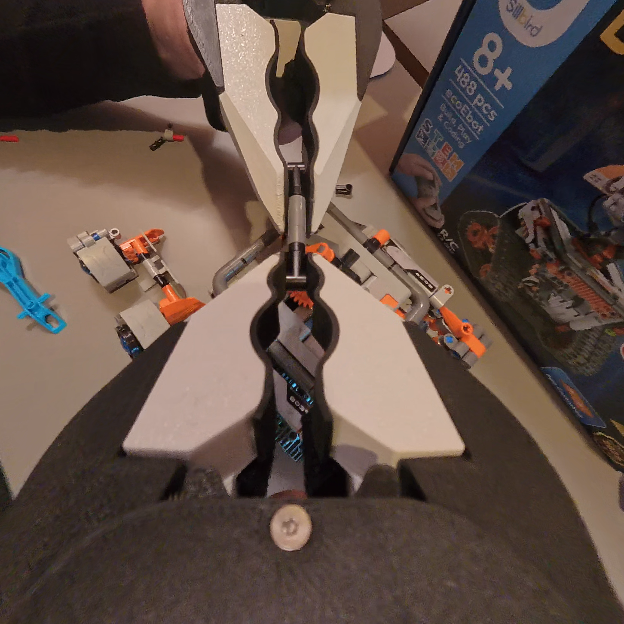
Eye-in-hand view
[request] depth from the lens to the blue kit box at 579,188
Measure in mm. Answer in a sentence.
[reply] The blue kit box at 579,188 is at a depth of 190 mm.
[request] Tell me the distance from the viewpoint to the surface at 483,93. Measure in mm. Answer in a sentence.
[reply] Along the camera's viewing axis, the surface at 483,93 is 204 mm out.
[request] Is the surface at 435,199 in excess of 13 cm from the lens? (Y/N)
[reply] Y
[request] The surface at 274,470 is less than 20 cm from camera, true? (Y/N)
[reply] N
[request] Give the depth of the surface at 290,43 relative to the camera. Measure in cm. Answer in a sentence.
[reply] The surface at 290,43 appears at a camera distance of 17.1 cm.
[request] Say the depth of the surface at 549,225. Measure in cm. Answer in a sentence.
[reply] Looking through the camera, the surface at 549,225 is about 21.8 cm away.
